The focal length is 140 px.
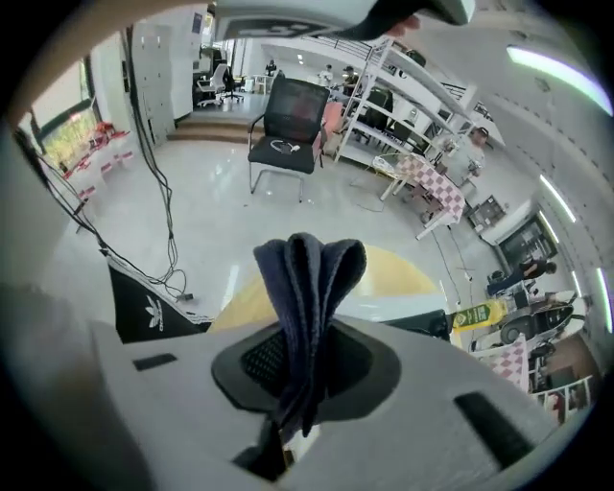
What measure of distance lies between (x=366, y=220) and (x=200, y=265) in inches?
63.37

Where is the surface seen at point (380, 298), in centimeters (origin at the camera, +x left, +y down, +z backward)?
(-9.0, 7.3, -16.3)

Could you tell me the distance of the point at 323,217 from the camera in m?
1.379

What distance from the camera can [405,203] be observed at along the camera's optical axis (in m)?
2.113

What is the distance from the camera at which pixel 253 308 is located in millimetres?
188

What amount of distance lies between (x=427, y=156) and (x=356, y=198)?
2234 millimetres

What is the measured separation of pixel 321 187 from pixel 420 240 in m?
1.527

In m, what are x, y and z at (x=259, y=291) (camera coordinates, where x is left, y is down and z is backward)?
(0.073, 0.075, -0.203)

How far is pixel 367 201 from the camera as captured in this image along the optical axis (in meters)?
1.765

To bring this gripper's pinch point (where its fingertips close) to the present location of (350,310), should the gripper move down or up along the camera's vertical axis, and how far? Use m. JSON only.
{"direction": "down", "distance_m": 0.023}

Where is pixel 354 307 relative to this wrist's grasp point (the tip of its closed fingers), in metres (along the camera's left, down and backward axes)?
(-0.058, 0.021, -0.042)

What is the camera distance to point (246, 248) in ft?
3.264

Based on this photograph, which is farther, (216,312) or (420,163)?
(420,163)

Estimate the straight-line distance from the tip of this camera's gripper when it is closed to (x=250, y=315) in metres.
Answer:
0.117

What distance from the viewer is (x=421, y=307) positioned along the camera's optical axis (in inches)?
6.61

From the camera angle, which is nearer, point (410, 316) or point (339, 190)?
point (410, 316)

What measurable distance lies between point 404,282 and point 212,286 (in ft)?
3.250

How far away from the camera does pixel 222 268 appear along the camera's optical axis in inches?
34.35

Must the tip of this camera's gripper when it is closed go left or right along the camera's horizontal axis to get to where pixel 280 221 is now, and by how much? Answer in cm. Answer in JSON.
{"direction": "left", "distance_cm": 23.0}

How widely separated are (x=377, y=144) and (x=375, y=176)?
1416 mm

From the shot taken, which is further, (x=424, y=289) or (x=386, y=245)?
(x=386, y=245)

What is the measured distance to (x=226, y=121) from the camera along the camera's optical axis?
1.631 meters

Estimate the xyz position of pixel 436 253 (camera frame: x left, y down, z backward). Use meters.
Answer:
(-1.834, 0.187, -1.673)

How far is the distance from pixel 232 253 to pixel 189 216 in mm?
534

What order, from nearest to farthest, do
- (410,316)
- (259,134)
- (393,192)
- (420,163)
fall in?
(410,316)
(420,163)
(259,134)
(393,192)

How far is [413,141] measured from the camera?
122.18 inches

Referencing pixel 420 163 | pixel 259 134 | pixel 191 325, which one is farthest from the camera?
pixel 259 134
